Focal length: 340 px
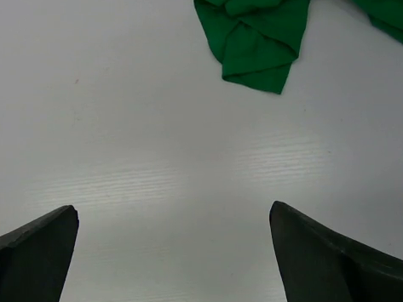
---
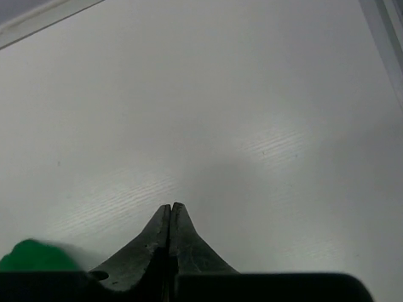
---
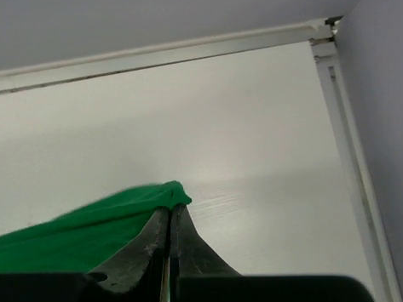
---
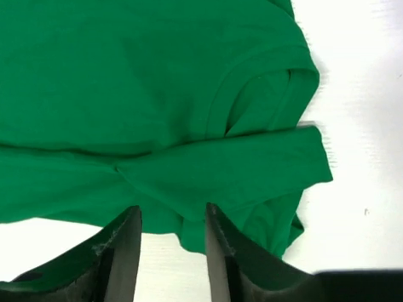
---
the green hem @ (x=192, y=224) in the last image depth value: 33 cm
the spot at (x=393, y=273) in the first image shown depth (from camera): 7 cm
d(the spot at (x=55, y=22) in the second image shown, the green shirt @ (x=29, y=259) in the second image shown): 35 cm
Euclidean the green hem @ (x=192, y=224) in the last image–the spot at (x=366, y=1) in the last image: 24 cm
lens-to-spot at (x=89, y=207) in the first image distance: 41 cm
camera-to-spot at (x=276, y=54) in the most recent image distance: 29 cm
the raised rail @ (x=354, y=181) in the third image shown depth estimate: 51 cm
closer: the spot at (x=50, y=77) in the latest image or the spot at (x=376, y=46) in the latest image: the spot at (x=376, y=46) in the latest image
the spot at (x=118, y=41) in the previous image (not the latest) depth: 48 cm
